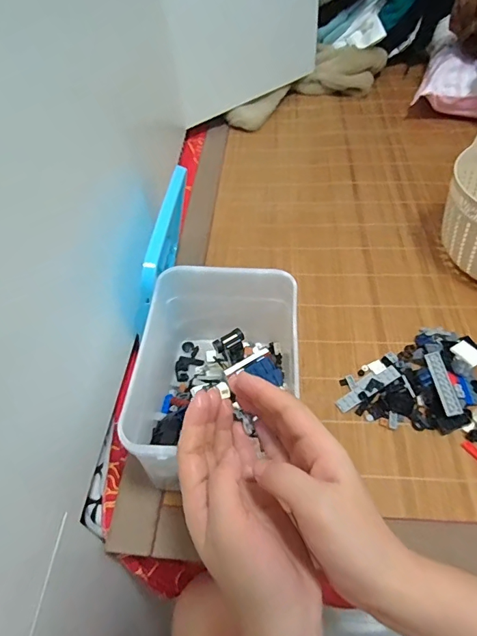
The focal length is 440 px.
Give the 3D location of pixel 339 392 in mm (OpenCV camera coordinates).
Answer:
(116, 85, 504)

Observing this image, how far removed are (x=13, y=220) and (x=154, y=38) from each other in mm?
419

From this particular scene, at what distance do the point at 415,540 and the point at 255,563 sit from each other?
0.225 metres

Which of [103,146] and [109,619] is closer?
[109,619]

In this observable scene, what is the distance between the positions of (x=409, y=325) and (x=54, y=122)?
24.02 inches

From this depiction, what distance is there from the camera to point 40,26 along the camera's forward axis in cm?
65.6

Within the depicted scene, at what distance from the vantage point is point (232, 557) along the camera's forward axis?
248 mm

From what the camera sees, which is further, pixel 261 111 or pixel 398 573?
pixel 261 111

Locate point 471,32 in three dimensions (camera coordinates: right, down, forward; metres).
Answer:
(0.438, -0.535, 0.821)

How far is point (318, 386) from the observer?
1.683 ft

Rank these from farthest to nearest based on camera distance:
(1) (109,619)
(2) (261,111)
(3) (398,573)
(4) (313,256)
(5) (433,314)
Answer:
(2) (261,111) > (4) (313,256) > (5) (433,314) > (1) (109,619) > (3) (398,573)

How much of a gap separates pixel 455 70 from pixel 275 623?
97.5 centimetres

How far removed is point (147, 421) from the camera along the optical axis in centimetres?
43.1

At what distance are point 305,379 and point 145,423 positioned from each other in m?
0.196

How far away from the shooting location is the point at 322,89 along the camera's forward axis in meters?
1.001

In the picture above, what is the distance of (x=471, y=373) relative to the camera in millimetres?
492

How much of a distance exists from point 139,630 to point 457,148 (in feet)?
3.005

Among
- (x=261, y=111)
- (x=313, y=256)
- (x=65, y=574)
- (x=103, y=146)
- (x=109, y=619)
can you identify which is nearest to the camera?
(x=65, y=574)

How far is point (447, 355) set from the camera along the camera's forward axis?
507mm

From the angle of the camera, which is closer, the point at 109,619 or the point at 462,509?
the point at 462,509

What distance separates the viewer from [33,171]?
666 millimetres

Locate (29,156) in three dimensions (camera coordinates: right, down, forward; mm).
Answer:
(-316, -245, 664)

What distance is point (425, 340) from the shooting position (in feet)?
1.743
